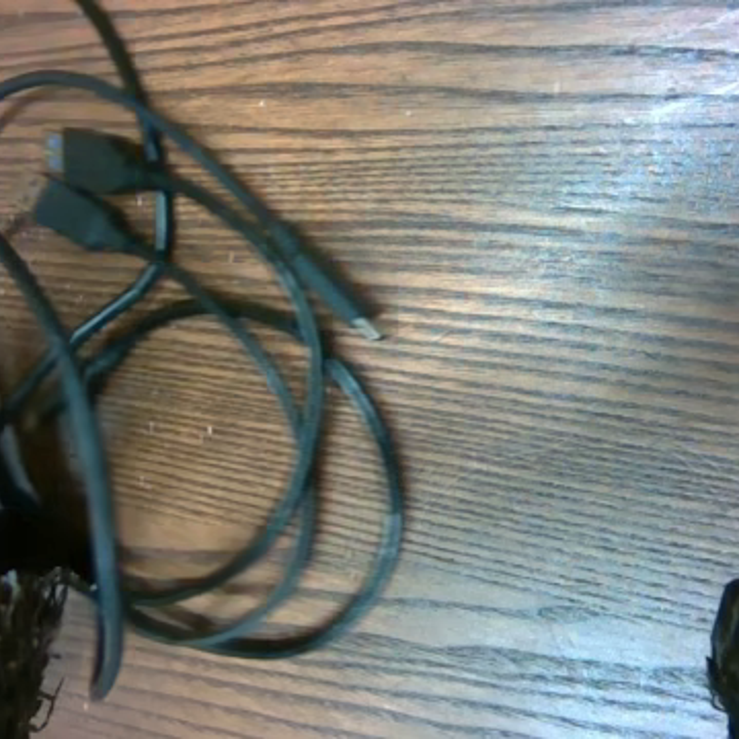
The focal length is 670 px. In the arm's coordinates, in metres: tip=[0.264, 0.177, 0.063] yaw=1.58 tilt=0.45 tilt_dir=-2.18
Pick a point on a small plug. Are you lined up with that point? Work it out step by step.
Small plug: pixel (99, 163)
Spot straight below the gripper: (504, 461)
Gap right in the image ≈ -0.122 m
Gap up in the image ≈ 0.075 m
Image right, in the arm's axes = (cos(yaw), sin(yaw)) = (cos(1.58), sin(1.58)) = (-0.009, 1.000)
Image up, in the arm's axes = (-sin(yaw), cos(yaw)) = (-1.000, -0.009)
Move = gap right * image right + gap up * image up = -0.122 * (-0.009, 1.000) + 0.075 * (-1.000, -0.009) = (-0.074, -0.123) m
Target = tip + move = (0.264, 0.177) + (-0.074, -0.123) = (0.190, 0.054) m
Distance to move = sqrt((-0.074)^2 + (-0.123)^2) = 0.144 m
Lined up (within 0.02 m)? 0.144 >= 0.02, so no
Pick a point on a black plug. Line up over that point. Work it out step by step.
Black plug: pixel (72, 212)
Spot straight below the gripper: (504, 461)
Gap right in the image ≈ -0.134 m
Gap up in the image ≈ 0.061 m
Image right, in the arm's axes = (cos(yaw), sin(yaw)) = (cos(1.58), sin(1.58)) = (-0.009, 1.000)
Image up, in the arm's axes = (-sin(yaw), cos(yaw)) = (-1.000, -0.009)
Move = gap right * image right + gap up * image up = -0.134 * (-0.009, 1.000) + 0.061 * (-1.000, -0.009) = (-0.060, -0.135) m
Target = tip + move = (0.264, 0.177) + (-0.060, -0.135) = (0.204, 0.042) m
Distance to move = sqrt((-0.060)^2 + (-0.135)^2) = 0.148 m
Already lined up (within 0.02 m)? 0.148 >= 0.02, so no
